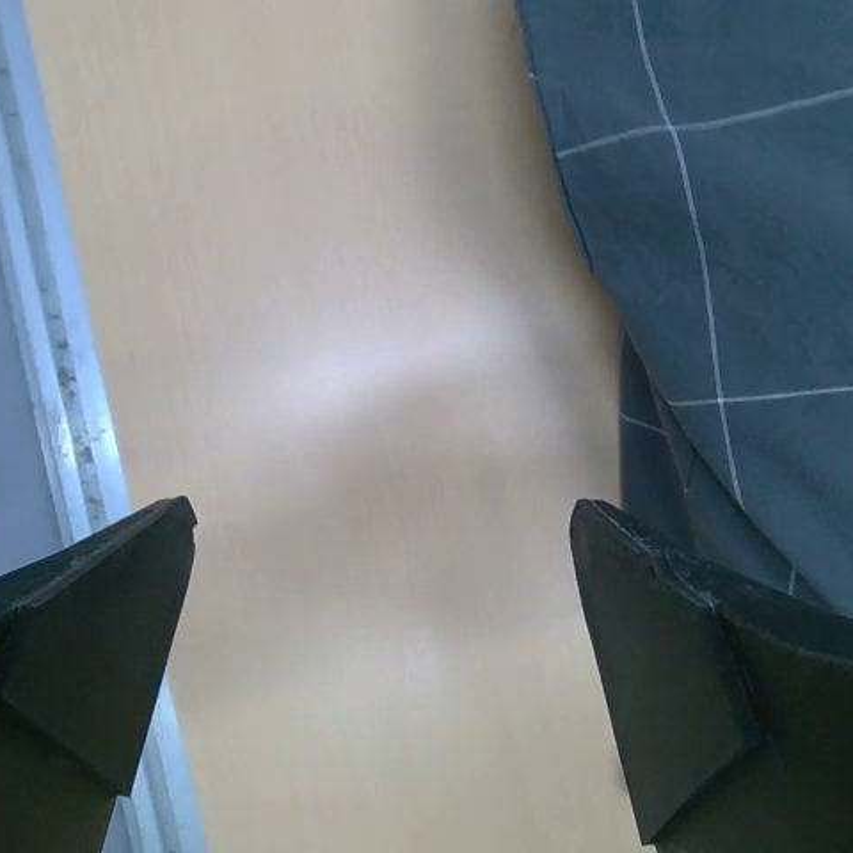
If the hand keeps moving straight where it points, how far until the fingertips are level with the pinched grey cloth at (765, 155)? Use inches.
The pinched grey cloth at (765, 155): 5.4 inches.
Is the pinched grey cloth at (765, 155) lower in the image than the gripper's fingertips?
No.
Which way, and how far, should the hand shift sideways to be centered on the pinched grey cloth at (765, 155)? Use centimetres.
Should be 12.6 centimetres to the right.
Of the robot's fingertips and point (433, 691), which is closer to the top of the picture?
The robot's fingertips are closer to the top edge than point (433, 691).
